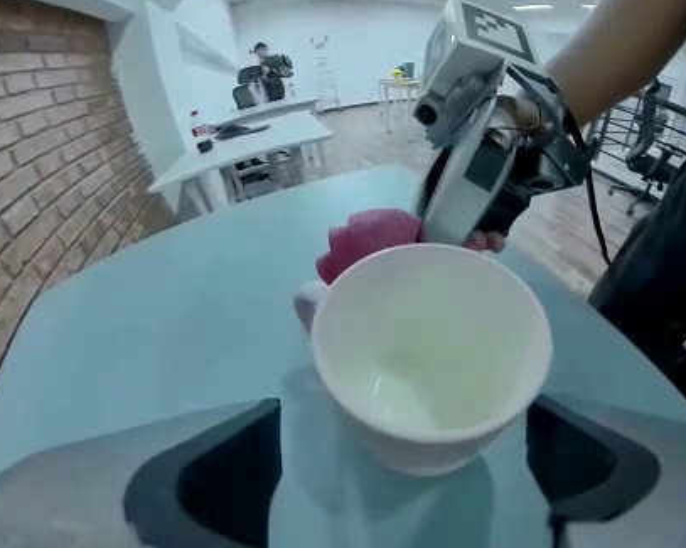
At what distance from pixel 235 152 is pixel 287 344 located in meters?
0.791

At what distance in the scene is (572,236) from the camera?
4.189ft

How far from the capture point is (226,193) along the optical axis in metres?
0.928

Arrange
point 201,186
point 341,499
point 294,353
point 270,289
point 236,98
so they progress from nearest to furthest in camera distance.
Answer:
point 341,499
point 294,353
point 270,289
point 201,186
point 236,98

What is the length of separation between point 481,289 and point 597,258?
182.8 centimetres

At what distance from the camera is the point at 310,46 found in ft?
12.014

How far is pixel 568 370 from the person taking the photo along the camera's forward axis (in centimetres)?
13.0

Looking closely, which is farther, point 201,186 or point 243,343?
point 201,186

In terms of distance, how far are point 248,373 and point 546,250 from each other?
1.694 metres

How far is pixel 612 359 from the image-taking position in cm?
12.1

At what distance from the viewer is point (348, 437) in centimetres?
14.0

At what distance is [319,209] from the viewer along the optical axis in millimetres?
350

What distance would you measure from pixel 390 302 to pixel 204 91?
305.5 centimetres

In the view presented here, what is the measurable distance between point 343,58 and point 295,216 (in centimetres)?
521.4

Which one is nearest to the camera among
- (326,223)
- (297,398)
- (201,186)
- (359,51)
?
(297,398)

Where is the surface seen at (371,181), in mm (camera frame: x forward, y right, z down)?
(395, 43, -149)

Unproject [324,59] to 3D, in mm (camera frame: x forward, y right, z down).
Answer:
(3845, -502, -3812)

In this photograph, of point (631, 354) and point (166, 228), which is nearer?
point (631, 354)

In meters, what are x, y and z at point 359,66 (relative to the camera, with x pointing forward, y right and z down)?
(4.004, 0.144, -3.864)

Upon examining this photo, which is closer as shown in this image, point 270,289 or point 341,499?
point 341,499

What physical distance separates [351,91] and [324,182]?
509.3cm

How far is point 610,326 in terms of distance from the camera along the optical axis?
140 millimetres

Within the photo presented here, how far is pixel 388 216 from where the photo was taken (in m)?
0.141
